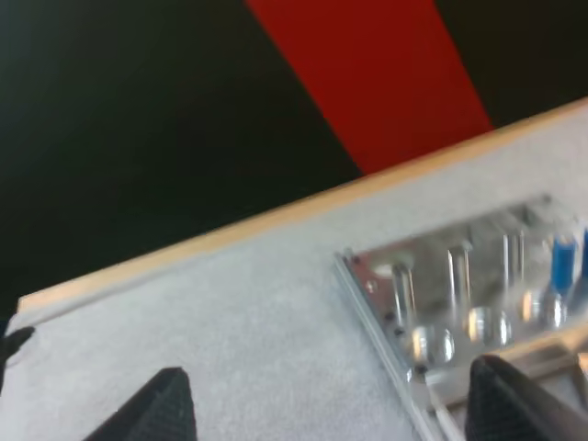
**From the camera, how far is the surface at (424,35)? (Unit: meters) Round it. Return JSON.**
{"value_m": 1.09}

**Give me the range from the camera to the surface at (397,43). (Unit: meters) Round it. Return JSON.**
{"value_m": 1.09}

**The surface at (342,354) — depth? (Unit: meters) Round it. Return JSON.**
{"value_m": 0.56}

